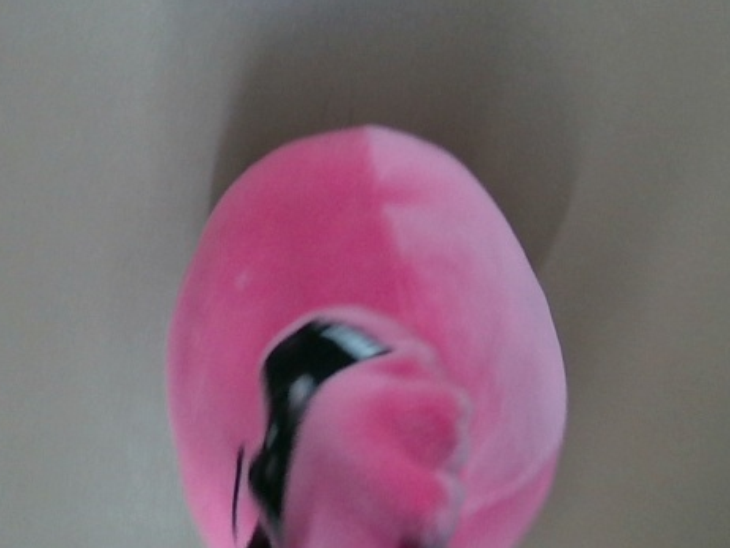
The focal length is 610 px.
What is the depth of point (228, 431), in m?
0.18
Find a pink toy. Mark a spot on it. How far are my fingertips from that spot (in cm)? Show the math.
Where the fingertips would meet: pixel (342, 521), depth ~ 16.4 cm
Pink toy: pixel (359, 232), depth ~ 19.1 cm
Ahead = object depth - fingertip depth = 19.1 - 16.4 = 2.7 cm
Right of the fingertips ~ 0.3 cm
Down from the fingertips ~ -8.0 cm
Total distance = sqrt(ahead**2 + right**2 + down**2) = sqrt(2.7**2 + 0.3**2 + (-8.0)**2) = 8.4 cm
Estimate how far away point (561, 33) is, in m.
0.25
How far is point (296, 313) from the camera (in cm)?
18.0
